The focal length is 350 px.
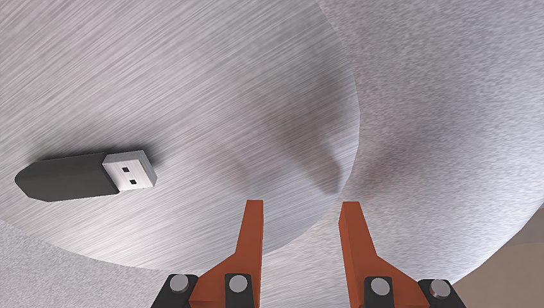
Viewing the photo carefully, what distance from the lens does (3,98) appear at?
97mm

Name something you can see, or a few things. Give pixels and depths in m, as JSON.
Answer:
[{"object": "plate", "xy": [270, 133], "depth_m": 0.104}, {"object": "USB stick", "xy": [86, 176], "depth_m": 0.105}]

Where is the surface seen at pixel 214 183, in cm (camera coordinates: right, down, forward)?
(-1.9, 1.0, 11.8)

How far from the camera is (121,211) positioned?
0.419 feet

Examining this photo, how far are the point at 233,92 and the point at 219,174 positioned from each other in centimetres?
3.2

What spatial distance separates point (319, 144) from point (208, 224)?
0.055 meters

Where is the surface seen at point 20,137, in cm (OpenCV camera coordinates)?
(-7.6, -0.5, 10.6)

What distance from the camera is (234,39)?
8.5cm

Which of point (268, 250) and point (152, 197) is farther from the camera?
point (268, 250)

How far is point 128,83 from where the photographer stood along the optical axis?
93 millimetres

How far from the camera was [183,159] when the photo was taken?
0.365ft

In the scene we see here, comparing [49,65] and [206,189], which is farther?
[206,189]

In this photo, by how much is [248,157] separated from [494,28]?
0.071 meters

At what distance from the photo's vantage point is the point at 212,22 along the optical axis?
3.26 inches

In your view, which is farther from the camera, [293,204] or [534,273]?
[534,273]

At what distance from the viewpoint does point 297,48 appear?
87 mm

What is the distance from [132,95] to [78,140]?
2.6cm

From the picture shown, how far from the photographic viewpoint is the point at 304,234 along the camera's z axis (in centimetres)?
13.6
